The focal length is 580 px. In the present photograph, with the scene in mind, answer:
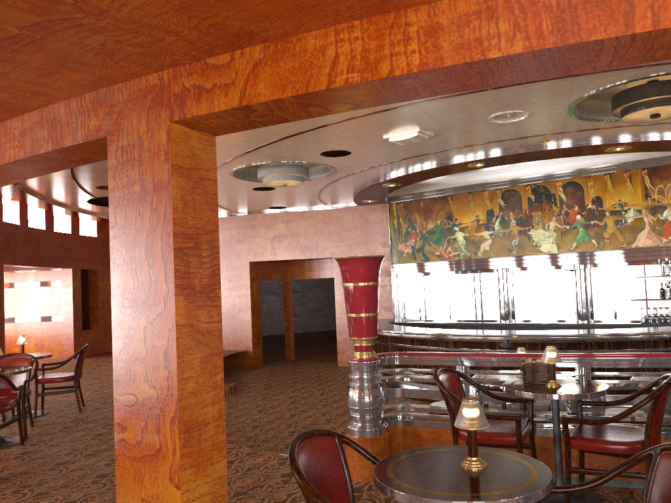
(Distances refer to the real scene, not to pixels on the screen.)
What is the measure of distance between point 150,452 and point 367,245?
10673 millimetres

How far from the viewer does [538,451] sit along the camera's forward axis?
403cm

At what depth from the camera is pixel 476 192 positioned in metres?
11.5

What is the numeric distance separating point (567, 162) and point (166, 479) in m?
9.70

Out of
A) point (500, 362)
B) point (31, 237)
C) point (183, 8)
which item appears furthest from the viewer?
point (31, 237)

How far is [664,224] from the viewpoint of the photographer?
9489 mm

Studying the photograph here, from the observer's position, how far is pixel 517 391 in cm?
358

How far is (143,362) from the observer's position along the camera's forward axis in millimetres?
2205

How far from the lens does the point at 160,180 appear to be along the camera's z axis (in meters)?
2.18

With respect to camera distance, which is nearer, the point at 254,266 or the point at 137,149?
the point at 137,149

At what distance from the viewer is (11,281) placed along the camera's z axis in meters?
13.6

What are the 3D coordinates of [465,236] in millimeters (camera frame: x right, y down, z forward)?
(2592, -455, 11580)

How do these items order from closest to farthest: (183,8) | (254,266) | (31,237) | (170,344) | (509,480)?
(183,8), (509,480), (170,344), (31,237), (254,266)

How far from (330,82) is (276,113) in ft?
1.05

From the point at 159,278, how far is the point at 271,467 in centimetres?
288

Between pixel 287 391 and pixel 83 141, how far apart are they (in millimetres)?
8200

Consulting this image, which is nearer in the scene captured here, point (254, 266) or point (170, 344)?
point (170, 344)

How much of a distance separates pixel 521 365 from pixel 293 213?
9709mm

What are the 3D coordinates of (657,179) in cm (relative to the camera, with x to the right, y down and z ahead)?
(530, -132, 956)

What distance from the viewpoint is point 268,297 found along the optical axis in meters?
23.1

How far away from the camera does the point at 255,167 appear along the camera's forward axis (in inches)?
378

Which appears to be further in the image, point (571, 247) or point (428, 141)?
point (571, 247)

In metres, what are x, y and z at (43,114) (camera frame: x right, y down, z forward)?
(-1.28, -0.63, 2.55)
